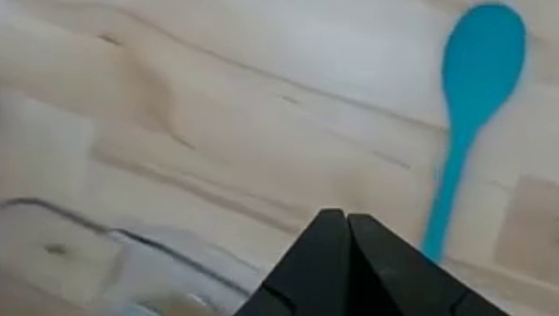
Estimate the camera's range to the spot at pixel <556, 65>. 278 mm
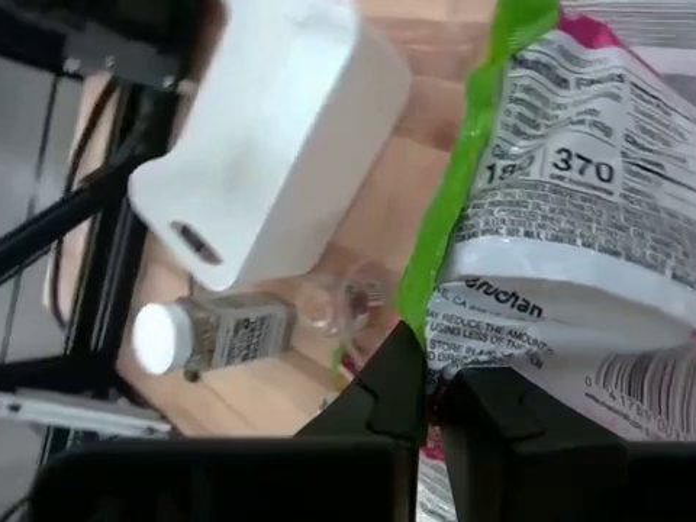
Estimate the camera's range to the spot at pixel <500, 290>. 78 mm
